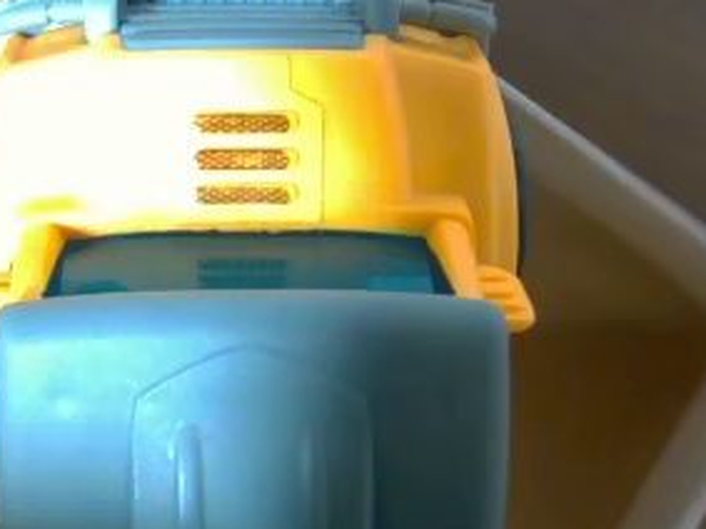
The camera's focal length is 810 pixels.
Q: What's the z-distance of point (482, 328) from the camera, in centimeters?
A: 6.9
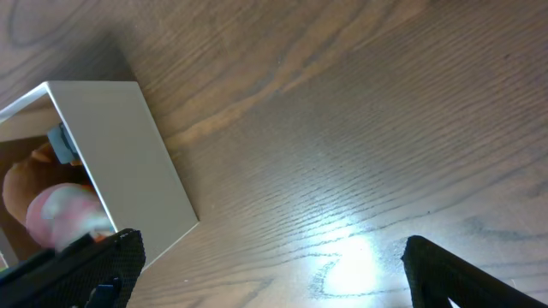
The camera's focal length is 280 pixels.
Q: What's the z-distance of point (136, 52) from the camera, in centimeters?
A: 31.7
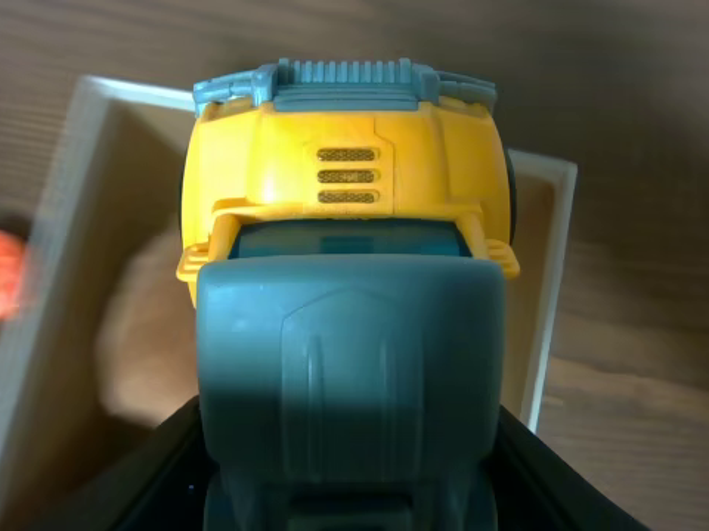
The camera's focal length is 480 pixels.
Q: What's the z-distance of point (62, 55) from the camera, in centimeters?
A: 30.2
